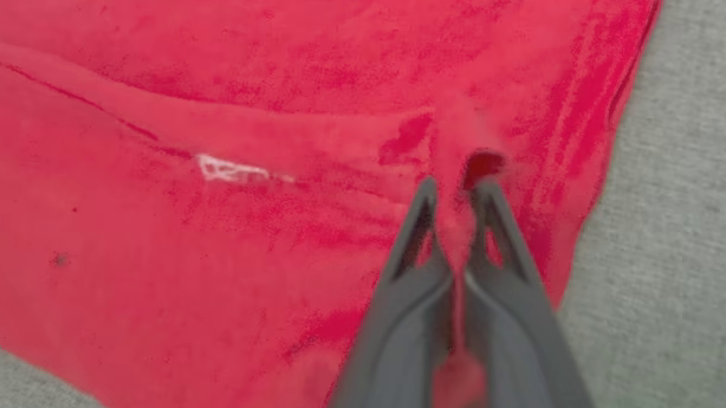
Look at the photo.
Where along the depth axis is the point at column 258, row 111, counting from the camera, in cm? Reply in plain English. The depth of the point at column 258, row 111 is 17.2 centimeters.
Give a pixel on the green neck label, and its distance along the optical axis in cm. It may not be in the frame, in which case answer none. none
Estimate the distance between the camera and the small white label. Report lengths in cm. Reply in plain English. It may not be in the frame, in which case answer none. The estimated depth of the small white label from the camera is 16.8 centimeters.
